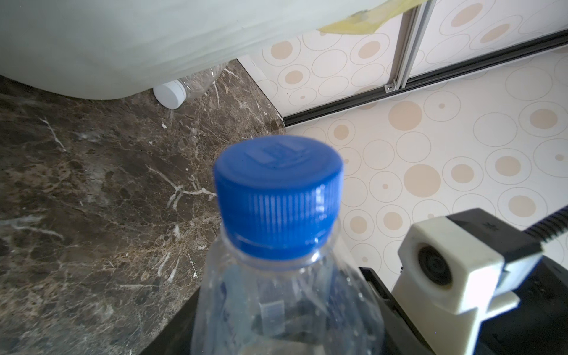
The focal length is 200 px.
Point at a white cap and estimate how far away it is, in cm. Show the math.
Pixel: (170, 94)
Edge pixels: (157, 100), (185, 90)
Apparent span = √((185 - 157)² + (100 - 90)²) = 30 px
True span ≈ 3.4 cm
Depth = focal length · true span / apparent span = 200 · 3.4 / 30 = 22.7 cm
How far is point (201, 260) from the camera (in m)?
0.265
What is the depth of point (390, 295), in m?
0.148
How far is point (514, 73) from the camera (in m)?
0.619
